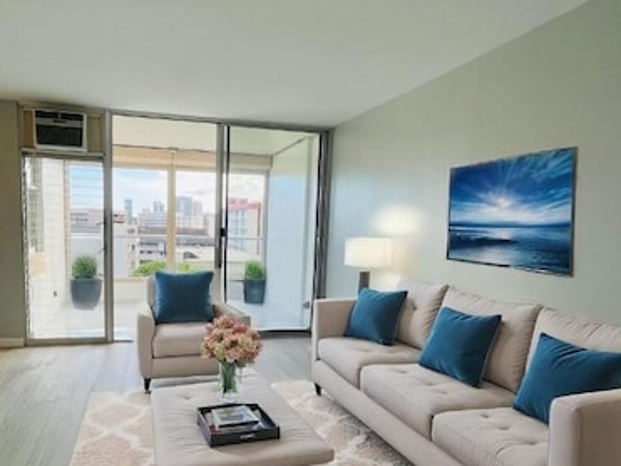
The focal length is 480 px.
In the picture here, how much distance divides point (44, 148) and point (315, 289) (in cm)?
351

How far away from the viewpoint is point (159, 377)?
368cm

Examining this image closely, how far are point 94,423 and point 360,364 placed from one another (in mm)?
1806

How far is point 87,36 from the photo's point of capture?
316 centimetres

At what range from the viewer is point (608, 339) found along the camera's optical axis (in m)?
2.36

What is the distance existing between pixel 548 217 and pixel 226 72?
2556 millimetres

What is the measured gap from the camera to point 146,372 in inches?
142

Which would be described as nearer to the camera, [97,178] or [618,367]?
[618,367]

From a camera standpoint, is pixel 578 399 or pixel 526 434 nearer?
pixel 578 399

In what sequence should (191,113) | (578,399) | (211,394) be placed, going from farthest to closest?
(191,113) → (211,394) → (578,399)

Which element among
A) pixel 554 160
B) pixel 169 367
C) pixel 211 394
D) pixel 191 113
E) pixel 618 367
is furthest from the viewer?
pixel 191 113

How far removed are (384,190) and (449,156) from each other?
97cm

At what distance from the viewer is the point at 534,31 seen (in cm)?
327

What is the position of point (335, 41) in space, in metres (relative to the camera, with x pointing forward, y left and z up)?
(3.40, -0.14, 1.26)

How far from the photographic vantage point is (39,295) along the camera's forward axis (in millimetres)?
4924

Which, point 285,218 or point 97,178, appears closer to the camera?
point 97,178

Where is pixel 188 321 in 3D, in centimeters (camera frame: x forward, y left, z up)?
(405, 108, -78)

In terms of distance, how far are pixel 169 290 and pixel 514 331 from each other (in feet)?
8.78

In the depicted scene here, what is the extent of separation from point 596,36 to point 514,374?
6.06 feet

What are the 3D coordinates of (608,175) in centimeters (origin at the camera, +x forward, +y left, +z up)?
(278, -153, 28)

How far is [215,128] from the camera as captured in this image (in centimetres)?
565

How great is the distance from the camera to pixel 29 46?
3.32 meters

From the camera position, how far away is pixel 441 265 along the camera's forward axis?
13.1ft
